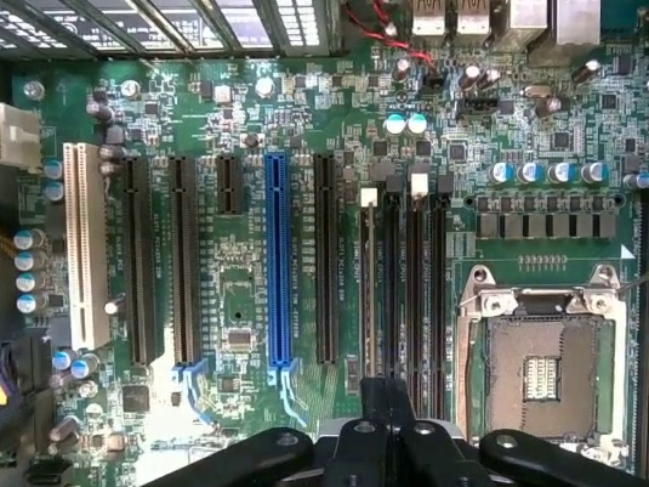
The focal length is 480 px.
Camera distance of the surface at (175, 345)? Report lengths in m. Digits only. 0.212
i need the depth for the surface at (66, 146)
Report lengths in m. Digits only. 0.198
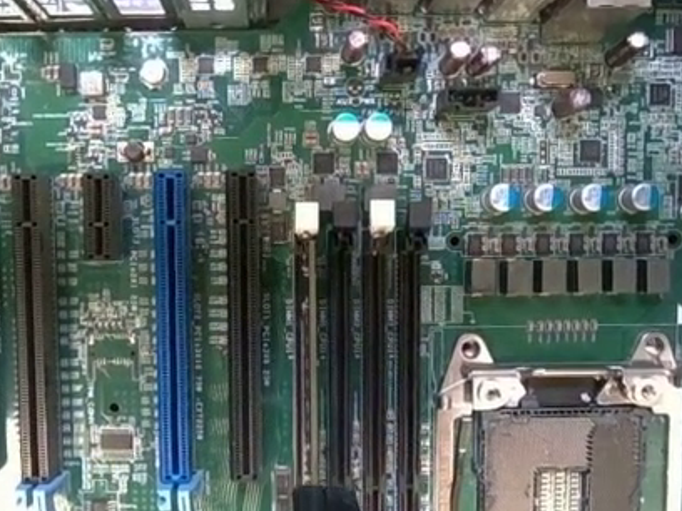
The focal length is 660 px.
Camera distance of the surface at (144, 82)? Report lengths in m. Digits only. 0.193
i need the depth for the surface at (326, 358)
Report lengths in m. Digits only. 0.195
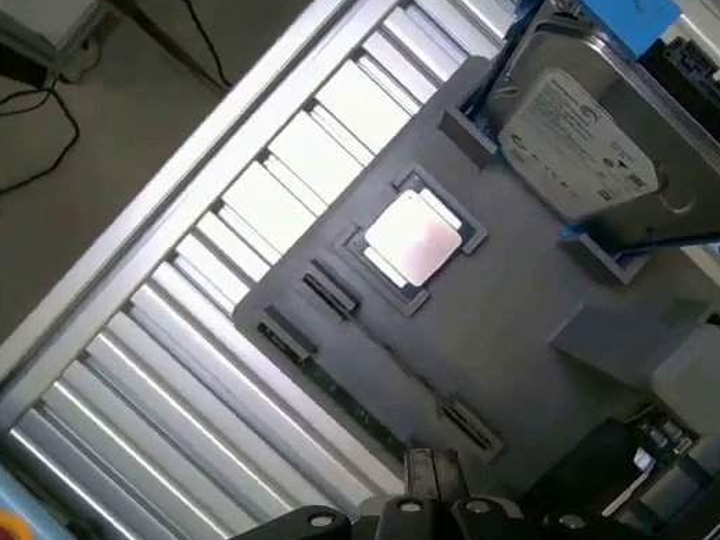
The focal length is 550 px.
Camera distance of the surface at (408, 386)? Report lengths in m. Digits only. 0.309
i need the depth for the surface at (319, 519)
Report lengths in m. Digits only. 0.100
